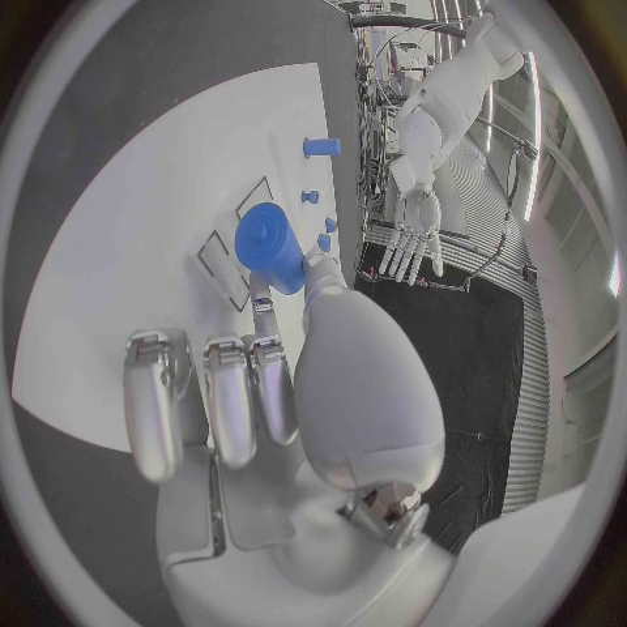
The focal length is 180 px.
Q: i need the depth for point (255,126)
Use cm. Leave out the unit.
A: 11.1
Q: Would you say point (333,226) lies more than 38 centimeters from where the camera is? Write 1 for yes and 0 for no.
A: 0
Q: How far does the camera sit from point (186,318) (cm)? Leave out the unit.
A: 10.0
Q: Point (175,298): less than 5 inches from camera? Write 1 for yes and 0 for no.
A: 1
